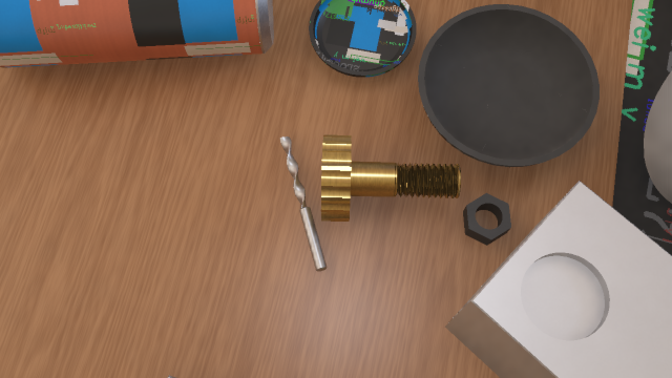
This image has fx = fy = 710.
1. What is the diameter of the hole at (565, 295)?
32 mm
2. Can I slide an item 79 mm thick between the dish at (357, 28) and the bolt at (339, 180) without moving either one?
no
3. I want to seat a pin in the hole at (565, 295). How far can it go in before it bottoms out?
5 mm
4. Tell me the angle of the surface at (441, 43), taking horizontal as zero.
66 degrees
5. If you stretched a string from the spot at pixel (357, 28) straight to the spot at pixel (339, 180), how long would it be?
101 mm
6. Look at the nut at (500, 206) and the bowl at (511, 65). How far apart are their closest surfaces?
13 mm
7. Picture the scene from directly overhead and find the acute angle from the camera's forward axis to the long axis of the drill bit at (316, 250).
16 degrees
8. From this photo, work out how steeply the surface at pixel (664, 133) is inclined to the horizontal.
87 degrees
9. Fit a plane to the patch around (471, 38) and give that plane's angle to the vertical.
43 degrees
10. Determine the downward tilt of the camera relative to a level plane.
71 degrees
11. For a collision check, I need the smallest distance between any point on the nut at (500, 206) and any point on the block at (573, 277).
7 mm
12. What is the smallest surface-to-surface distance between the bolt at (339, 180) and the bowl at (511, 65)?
6 mm
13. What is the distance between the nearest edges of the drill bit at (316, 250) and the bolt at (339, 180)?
5 mm
